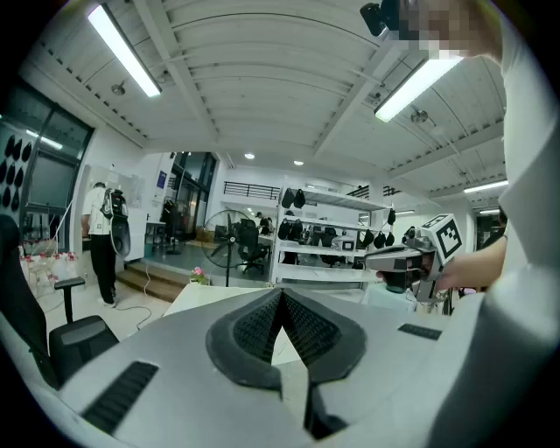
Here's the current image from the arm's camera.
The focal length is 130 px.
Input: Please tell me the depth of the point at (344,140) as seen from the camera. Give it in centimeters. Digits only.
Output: 200.0
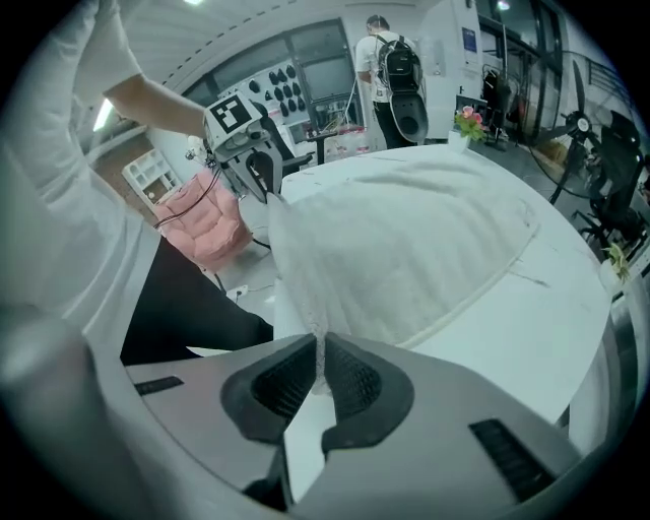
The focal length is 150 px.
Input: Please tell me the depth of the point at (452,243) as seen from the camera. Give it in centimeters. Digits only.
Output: 17.7
